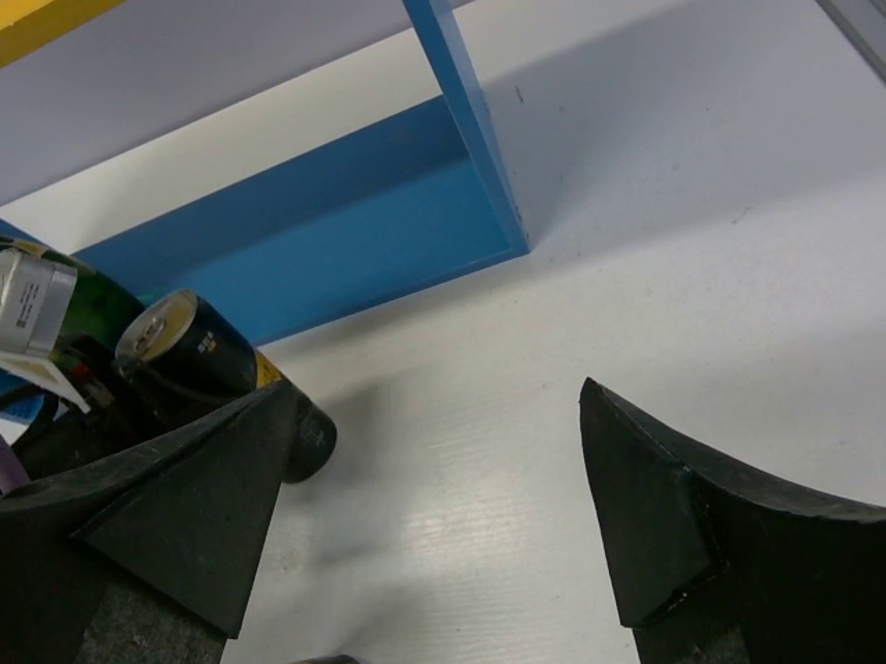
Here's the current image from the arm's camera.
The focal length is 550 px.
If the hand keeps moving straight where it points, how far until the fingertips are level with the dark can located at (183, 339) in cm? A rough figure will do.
10 cm.
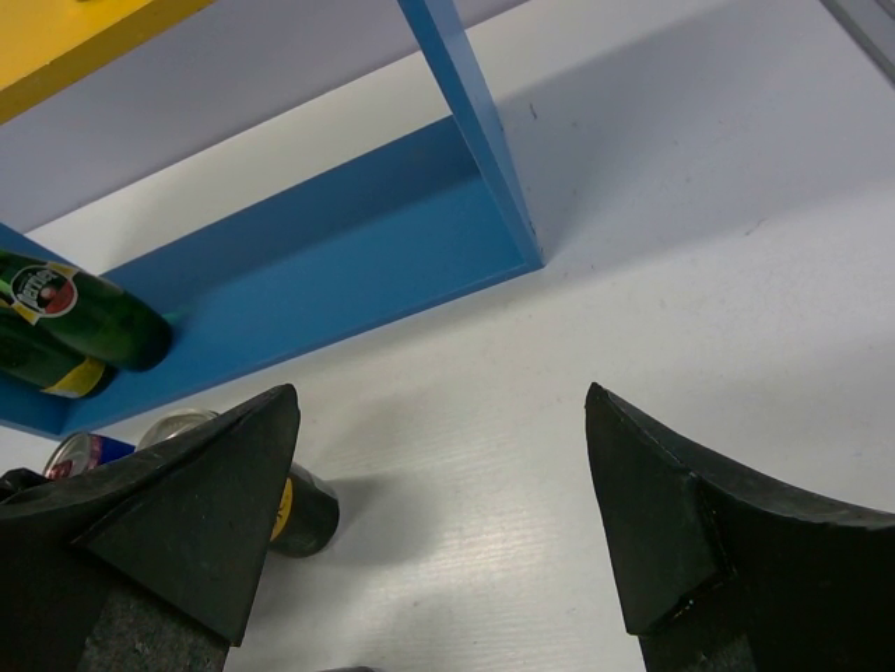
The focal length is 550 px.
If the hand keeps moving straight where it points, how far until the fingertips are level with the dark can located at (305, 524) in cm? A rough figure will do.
5 cm.
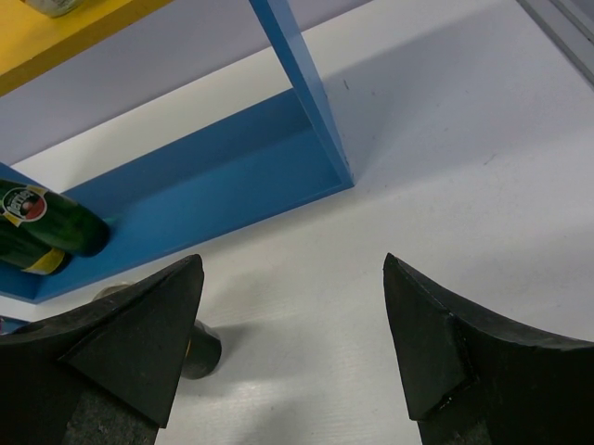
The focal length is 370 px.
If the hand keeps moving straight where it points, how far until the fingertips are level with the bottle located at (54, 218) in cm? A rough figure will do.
21 cm.
